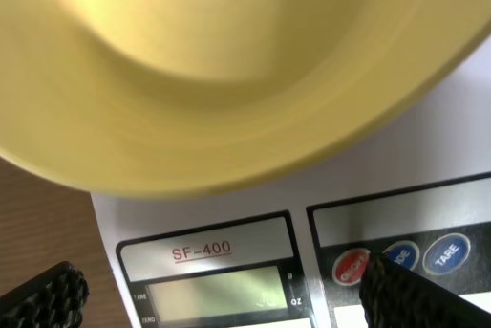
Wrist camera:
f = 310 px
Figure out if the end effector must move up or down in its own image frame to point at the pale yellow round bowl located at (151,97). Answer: up
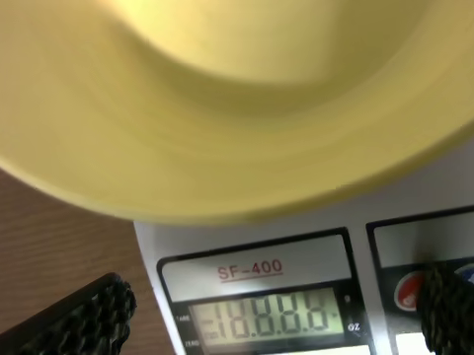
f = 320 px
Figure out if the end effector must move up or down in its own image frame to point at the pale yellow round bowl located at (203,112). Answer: up
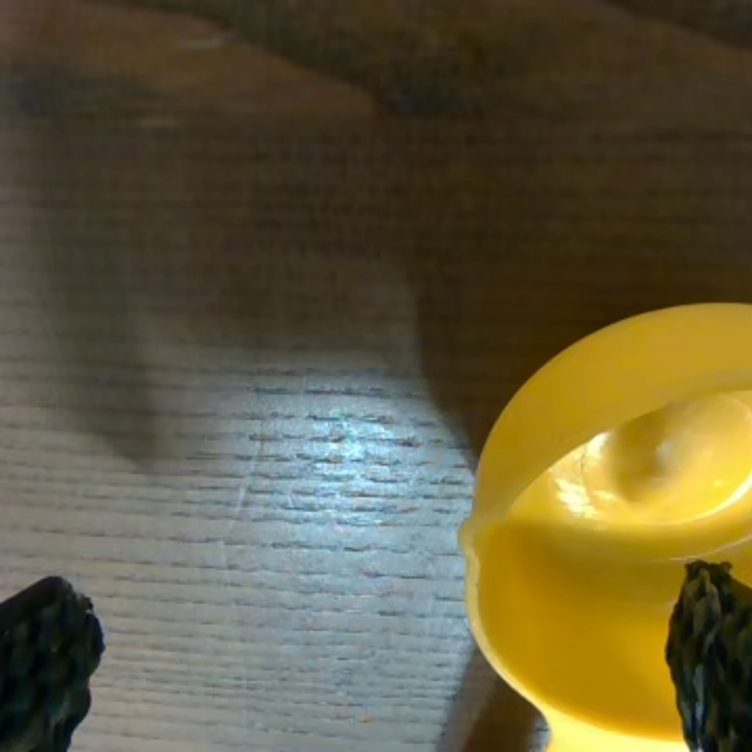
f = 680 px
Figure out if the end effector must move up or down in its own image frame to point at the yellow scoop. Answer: up
